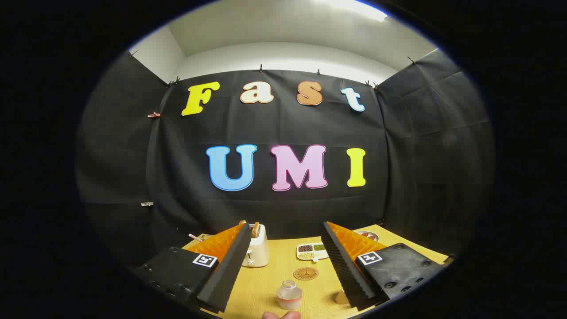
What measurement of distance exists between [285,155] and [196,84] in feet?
3.154

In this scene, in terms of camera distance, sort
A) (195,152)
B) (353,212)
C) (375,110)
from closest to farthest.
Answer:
(195,152) → (353,212) → (375,110)

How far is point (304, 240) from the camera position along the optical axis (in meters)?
0.686

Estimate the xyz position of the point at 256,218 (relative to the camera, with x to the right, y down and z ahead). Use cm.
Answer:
(-17.8, 34.2, 75.6)

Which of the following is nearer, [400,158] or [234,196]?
[234,196]

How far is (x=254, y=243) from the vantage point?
428 millimetres

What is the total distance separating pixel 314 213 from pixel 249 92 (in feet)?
3.269

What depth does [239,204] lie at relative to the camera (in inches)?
29.49

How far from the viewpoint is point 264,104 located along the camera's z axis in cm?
84.7

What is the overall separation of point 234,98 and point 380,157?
1166 millimetres

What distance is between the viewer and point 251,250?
414 mm

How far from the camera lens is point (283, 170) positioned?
811mm

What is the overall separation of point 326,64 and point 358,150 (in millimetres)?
1067

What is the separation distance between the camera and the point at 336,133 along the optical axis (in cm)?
90.6

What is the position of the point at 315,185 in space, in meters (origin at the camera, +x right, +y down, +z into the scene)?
(0.163, 0.139, 0.834)

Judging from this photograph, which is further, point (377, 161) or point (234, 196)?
point (377, 161)

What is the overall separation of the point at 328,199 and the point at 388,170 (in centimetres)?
60.3

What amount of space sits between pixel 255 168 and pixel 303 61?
1242 mm

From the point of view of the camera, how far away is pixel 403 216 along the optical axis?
770 mm

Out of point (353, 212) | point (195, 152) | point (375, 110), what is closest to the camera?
point (195, 152)

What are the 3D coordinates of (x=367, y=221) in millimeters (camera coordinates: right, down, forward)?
(590, 480, 884)

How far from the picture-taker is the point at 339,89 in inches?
38.43

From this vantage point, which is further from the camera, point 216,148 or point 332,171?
point 332,171
